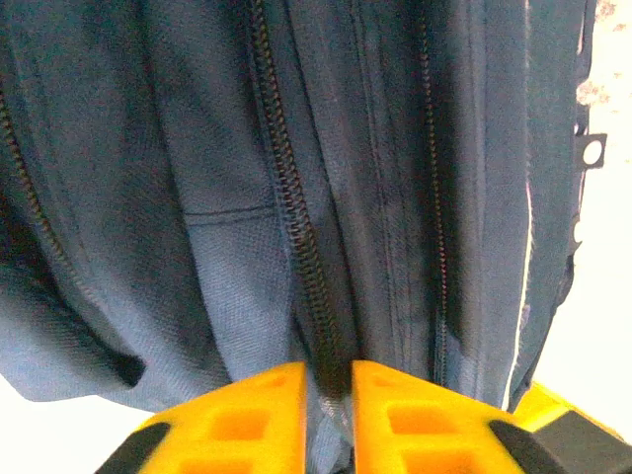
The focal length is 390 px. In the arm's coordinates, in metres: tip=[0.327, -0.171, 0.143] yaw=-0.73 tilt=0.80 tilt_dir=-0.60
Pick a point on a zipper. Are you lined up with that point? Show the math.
Zipper: pixel (437, 206)
Going straight down, the gripper lands at: (325, 382)
Offset right in the image ≈ 0.031 m
Offset up in the image ≈ 0.039 m
Image right, in the arm's axes = (cos(yaw), sin(yaw)) = (cos(-0.73), sin(-0.73)) = (0.745, -0.667)
Image up, in the arm's axes = (-sin(yaw), cos(yaw)) = (0.667, 0.745)
Move = offset right * image right + offset up * image up = 0.031 * (0.745, -0.667) + 0.039 * (0.667, 0.745) = (0.049, 0.008) m
Goal = tip + move = (0.327, -0.171) + (0.049, 0.008) = (0.376, -0.163) m
Length of the move = sqrt(0.049^2 + 0.008^2) = 0.050 m
Lined up (within 0.02 m)? 0.050 >= 0.02, so no
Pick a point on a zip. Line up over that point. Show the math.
Zip: pixel (332, 369)
Going straight down, the gripper lands at: (325, 382)
Offset right in the image ≈ 0.002 m
Offset up in the image ≈ 0.002 m
Image right, in the arm's axes = (cos(yaw), sin(yaw)) = (cos(-0.73), sin(-0.73)) = (0.745, -0.667)
Image up, in the arm's axes = (-sin(yaw), cos(yaw)) = (0.667, 0.745)
Move = offset right * image right + offset up * image up = 0.002 * (0.745, -0.667) + 0.002 * (0.667, 0.745) = (0.003, 0.000) m
Goal = tip + move = (0.327, -0.171) + (0.003, 0.000) = (0.330, -0.171) m
Length of the move = sqrt(0.003^2 + 0.000^2) = 0.003 m
Lined up already (within 0.02 m)? 0.003 < 0.02, so yes
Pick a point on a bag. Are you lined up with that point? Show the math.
Bag: pixel (251, 187)
Going straight down, the gripper lands at: (325, 382)
Offset right in the image ≈ -0.009 m
Offset up in the image ≈ 0.047 m
Image right, in the arm's axes = (cos(yaw), sin(yaw)) = (cos(-0.73), sin(-0.73)) = (0.745, -0.667)
Image up, in the arm's axes = (-sin(yaw), cos(yaw)) = (0.667, 0.745)
Move = offset right * image right + offset up * image up = -0.009 * (0.745, -0.667) + 0.047 * (0.667, 0.745) = (0.025, 0.041) m
Goal = tip + move = (0.327, -0.171) + (0.025, 0.041) = (0.352, -0.130) m
Length of the move = sqrt(0.025^2 + 0.041^2) = 0.048 m
Lined up (within 0.02 m)? 0.048 >= 0.02, so no
